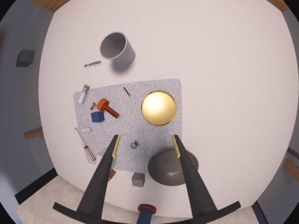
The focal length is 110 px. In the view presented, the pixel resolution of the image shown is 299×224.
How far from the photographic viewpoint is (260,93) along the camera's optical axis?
20.9 cm

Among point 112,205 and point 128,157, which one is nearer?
point 128,157

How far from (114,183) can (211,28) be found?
2.150 ft

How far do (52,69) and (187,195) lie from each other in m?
0.810

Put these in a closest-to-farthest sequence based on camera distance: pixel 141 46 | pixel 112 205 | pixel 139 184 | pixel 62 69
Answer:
pixel 141 46 → pixel 139 184 → pixel 62 69 → pixel 112 205

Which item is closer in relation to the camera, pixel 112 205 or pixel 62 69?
pixel 62 69

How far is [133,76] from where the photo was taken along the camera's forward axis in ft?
0.921

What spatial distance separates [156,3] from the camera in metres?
0.221

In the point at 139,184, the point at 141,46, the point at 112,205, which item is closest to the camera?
the point at 141,46

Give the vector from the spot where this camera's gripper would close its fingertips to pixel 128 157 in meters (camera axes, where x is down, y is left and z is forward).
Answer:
(0.124, 0.067, 0.210)

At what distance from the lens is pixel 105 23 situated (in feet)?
0.865

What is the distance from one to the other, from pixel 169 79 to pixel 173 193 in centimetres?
40.8

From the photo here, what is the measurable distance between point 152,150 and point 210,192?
321 millimetres

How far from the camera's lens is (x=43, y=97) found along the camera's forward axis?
0.395m

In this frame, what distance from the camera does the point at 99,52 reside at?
0.942ft

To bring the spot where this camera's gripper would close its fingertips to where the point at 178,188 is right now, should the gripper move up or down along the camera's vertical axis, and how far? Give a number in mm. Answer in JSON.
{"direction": "down", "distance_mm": 255}

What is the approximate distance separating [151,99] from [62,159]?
24.81 inches

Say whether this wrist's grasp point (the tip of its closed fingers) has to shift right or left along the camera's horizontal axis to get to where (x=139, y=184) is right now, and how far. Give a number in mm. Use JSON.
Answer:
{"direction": "left", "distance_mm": 30}

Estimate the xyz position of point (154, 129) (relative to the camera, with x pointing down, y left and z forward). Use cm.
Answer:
(4.9, -1.3, 29.6)

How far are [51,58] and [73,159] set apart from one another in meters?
0.525

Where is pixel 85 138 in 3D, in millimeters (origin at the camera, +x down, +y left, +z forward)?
(103, 244, 357)

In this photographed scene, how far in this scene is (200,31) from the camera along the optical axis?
220 millimetres

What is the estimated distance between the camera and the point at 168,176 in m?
0.300

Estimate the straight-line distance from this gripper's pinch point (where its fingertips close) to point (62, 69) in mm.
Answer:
466

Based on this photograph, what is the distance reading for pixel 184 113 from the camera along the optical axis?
0.273 meters

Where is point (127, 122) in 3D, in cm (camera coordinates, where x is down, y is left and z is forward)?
(2.9, 6.3, 30.8)
